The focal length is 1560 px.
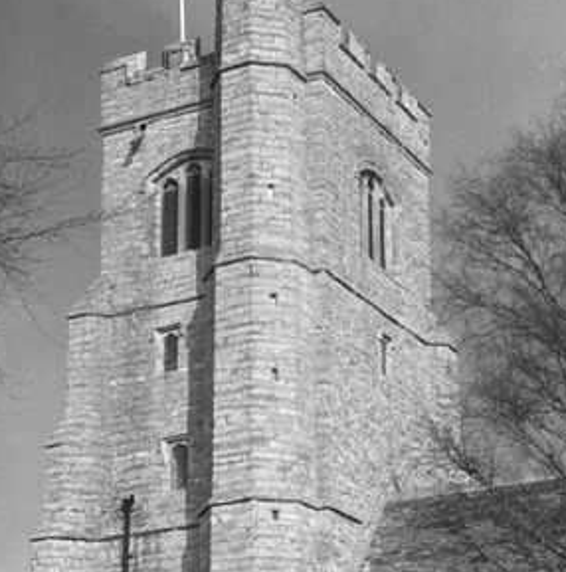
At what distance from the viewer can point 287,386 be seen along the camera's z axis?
1241 inches

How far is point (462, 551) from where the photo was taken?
30019 millimetres

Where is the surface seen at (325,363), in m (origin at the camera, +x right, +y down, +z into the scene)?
(0.90, 1.63, 32.83)

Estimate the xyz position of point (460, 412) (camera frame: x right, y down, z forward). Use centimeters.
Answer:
(191, 136, 1672)

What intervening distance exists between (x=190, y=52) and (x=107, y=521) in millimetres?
11461

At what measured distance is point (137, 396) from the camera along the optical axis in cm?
3392

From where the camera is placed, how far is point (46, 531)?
32.7m

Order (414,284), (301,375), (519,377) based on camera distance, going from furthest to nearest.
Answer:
(414,284), (301,375), (519,377)

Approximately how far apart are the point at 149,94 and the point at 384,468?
1064 cm

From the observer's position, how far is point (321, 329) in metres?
33.1

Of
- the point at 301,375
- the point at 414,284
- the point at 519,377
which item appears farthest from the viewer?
the point at 414,284

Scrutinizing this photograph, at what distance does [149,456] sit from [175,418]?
0.97 meters

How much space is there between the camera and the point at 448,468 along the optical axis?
16791 mm

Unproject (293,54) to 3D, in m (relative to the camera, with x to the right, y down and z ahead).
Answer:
(0.24, -5.10, 34.93)

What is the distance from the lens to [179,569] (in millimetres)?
31608

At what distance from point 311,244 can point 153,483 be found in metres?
6.14

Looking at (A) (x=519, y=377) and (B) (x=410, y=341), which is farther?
(B) (x=410, y=341)

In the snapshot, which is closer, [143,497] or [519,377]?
[519,377]

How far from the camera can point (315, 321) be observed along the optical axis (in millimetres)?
32961

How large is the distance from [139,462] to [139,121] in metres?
8.61

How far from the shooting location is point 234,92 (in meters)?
34.4

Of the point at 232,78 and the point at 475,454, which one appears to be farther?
the point at 232,78

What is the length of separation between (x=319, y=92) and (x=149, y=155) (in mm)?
4406
